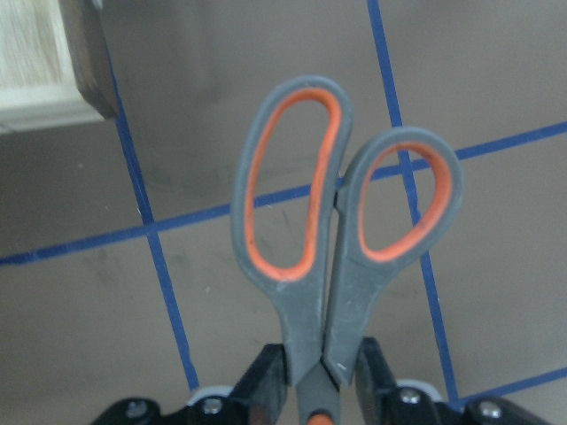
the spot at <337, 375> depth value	144 mm
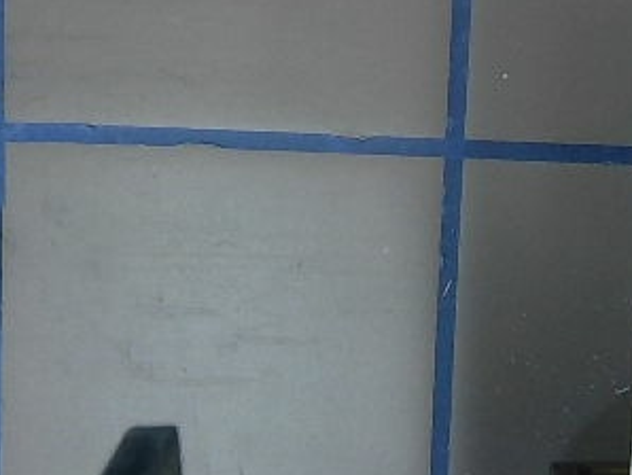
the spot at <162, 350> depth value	537 mm
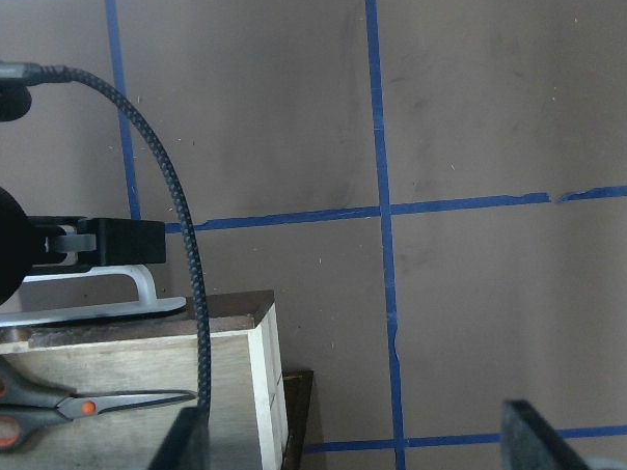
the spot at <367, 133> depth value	453 mm
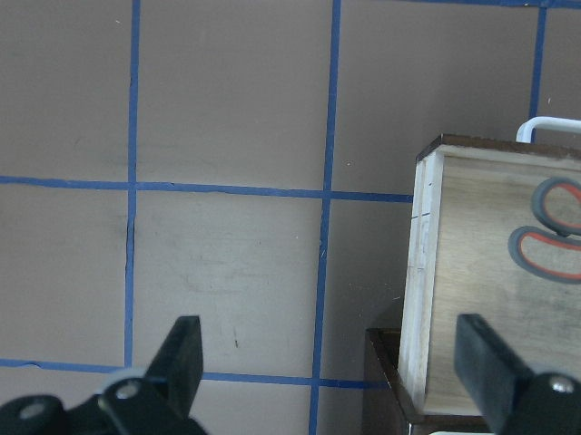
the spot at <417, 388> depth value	364 mm
